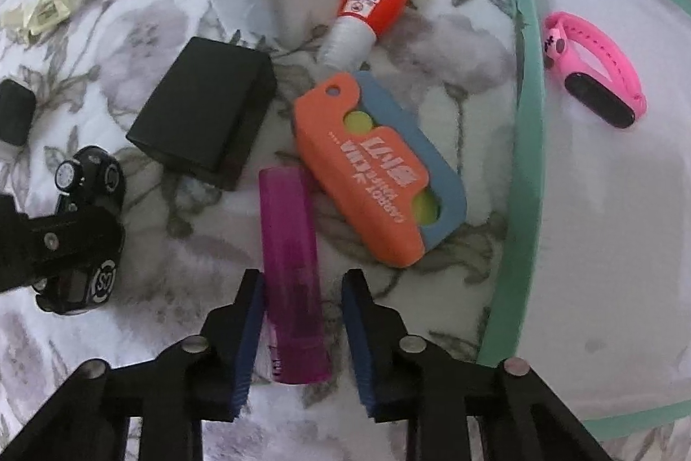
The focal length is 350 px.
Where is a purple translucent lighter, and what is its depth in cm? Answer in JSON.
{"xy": [293, 271], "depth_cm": 12.0}
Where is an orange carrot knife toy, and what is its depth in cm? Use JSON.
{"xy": [375, 175], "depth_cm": 11.2}
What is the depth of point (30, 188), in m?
0.15
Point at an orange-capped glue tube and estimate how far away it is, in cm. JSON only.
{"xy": [369, 5], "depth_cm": 13.1}
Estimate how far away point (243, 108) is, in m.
0.12
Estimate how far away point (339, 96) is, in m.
0.12
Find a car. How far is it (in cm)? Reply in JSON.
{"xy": [102, 174], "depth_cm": 12.4}
